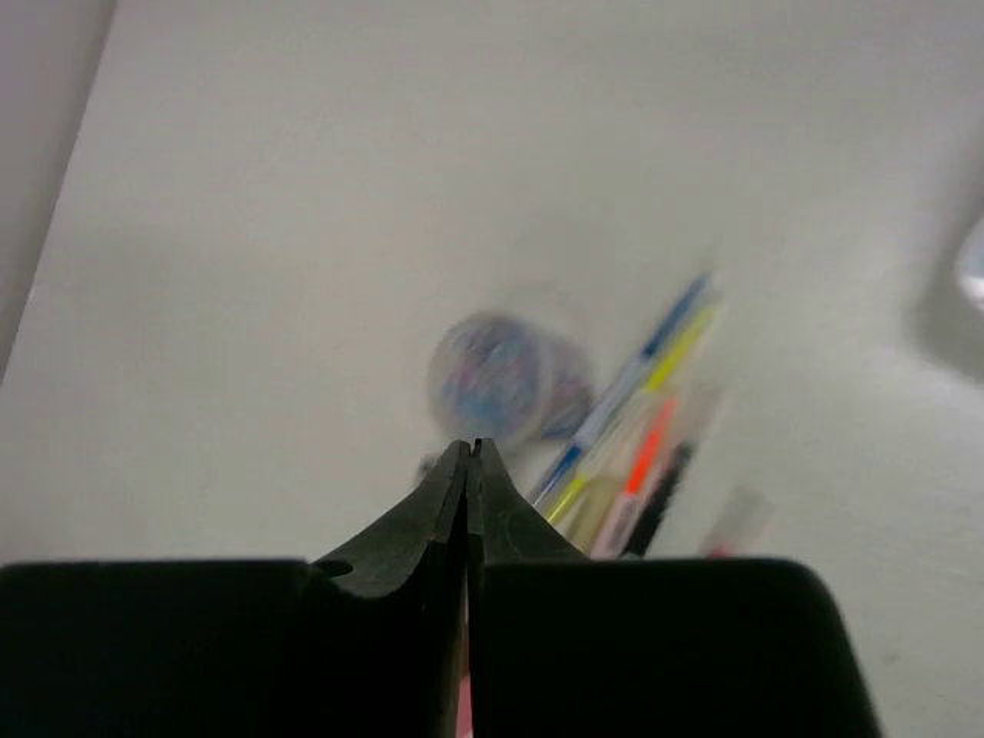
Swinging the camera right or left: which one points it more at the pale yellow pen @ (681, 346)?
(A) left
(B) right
B
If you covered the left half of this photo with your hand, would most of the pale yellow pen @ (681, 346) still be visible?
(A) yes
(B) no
A
